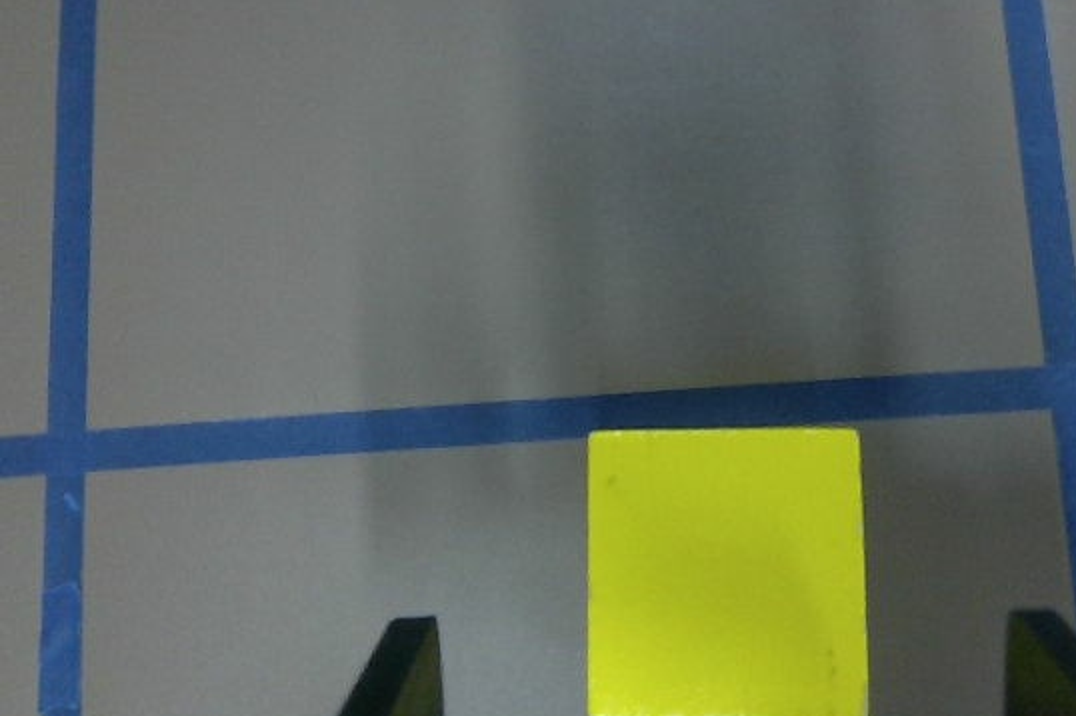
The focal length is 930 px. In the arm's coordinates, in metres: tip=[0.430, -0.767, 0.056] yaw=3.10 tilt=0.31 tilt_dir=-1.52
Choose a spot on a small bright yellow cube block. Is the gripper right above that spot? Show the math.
Small bright yellow cube block: pixel (725, 575)
Where the gripper would land: (716, 629)
Offset right in the picture: about 0.002 m
Offset up in the picture: about 0.009 m
Picture right, in the arm's axes = (cos(yaw), sin(yaw)) = (cos(3.10), sin(3.10)) = (-0.999, 0.042)
Picture up, in the arm's axes = (-sin(yaw), cos(yaw)) = (-0.042, -0.999)
Move = offset right * picture right + offset up * picture up = 0.002 * (-0.999, 0.042) + 0.009 * (-0.042, -0.999) = (-0.002, -0.009) m
Target = tip + move = (0.430, -0.767) + (-0.002, -0.009) = (0.428, -0.776) m
Length of the move = sqrt((-0.002)^2 + (-0.009)^2) = 0.009 m
Lined up (within 0.02 m)? 0.009 < 0.02, so yes
